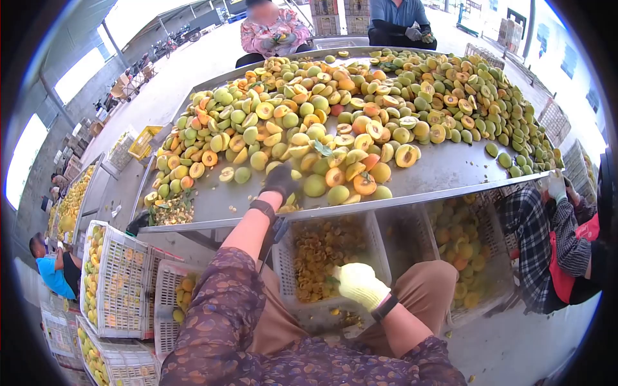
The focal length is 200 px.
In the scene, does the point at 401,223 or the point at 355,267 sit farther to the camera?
the point at 401,223

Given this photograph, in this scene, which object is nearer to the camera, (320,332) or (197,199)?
(197,199)

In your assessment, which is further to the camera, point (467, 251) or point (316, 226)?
point (316, 226)

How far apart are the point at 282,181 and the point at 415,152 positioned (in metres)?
0.411

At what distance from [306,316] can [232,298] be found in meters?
0.634

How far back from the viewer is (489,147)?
1.826ft

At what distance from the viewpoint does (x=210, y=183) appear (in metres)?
0.670

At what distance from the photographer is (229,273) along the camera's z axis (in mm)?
295

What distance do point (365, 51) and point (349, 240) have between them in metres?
1.191

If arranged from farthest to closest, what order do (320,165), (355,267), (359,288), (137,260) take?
1. (137,260)
2. (320,165)
3. (355,267)
4. (359,288)

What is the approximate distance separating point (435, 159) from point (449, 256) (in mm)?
374

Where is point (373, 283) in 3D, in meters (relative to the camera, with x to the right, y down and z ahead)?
(0.132, 0.179, 0.379)

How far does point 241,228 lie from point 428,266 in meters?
0.433

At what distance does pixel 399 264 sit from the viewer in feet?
2.567

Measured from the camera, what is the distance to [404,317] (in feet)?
1.028

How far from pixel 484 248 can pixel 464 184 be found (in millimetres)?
324

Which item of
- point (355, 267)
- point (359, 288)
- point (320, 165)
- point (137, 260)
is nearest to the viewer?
point (359, 288)

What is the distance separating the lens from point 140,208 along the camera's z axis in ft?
2.230

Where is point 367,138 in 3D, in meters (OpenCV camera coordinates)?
(0.166, -0.179, 0.554)

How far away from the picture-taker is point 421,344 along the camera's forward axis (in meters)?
0.269

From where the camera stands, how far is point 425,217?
609 mm

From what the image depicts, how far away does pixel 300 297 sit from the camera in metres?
0.699

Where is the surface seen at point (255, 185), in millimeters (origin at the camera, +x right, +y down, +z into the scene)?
(-184, -45, 641)
